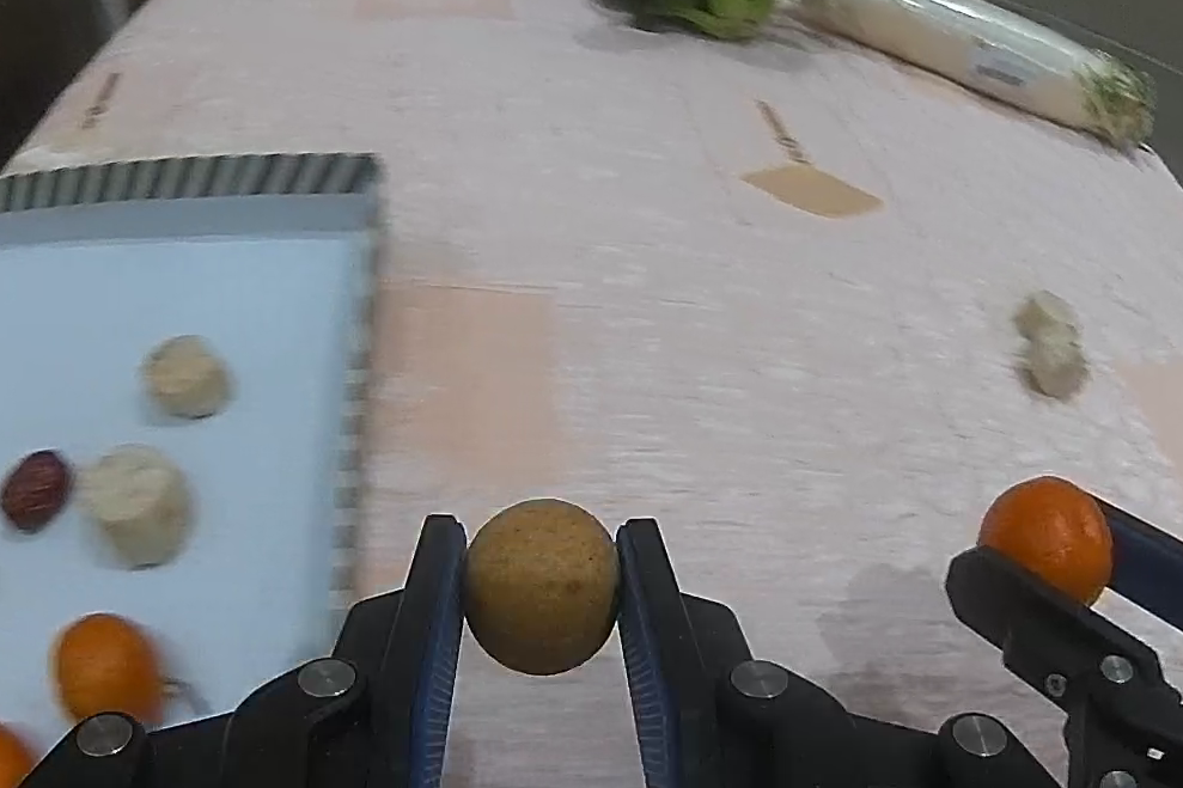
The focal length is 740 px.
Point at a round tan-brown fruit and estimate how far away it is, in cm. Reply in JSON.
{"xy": [543, 602], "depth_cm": 10.3}
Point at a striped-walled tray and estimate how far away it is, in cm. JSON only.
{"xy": [116, 177], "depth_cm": 25.6}
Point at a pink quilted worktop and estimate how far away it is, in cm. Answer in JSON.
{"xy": [666, 258], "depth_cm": 29.9}
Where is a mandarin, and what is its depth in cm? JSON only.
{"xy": [1046, 539], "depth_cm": 12.6}
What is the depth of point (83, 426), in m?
0.22
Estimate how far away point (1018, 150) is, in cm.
41.4
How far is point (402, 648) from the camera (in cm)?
8.5
